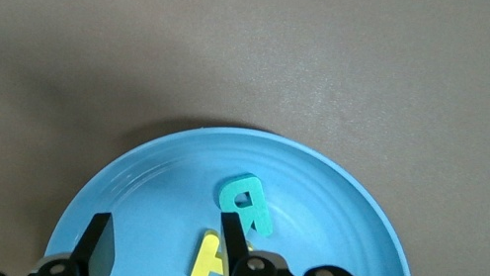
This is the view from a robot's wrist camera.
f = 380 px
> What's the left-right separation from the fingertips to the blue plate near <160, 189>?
left 0.6 centimetres
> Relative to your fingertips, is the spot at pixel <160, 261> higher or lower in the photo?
lower
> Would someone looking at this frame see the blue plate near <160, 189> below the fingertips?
no
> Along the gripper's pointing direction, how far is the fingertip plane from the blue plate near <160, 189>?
4.9 centimetres
